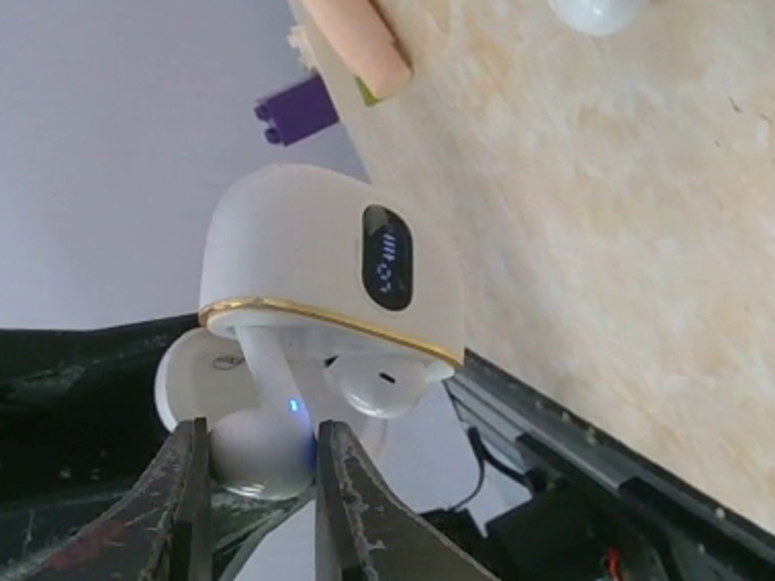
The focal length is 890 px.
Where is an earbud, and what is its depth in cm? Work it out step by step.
Pixel: (260, 438)
Opposite edges: (258, 495), (273, 330)
Size in the image = sqrt((273 - 258)**2 + (495 - 330)**2) = 166 px
True size ~ 2.6 cm
Depth = focal length * true size / size in the image = 890 * 2.6 / 166 = 13.9 cm
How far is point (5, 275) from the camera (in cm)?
78.5
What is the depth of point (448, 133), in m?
0.493
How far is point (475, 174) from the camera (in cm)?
48.6
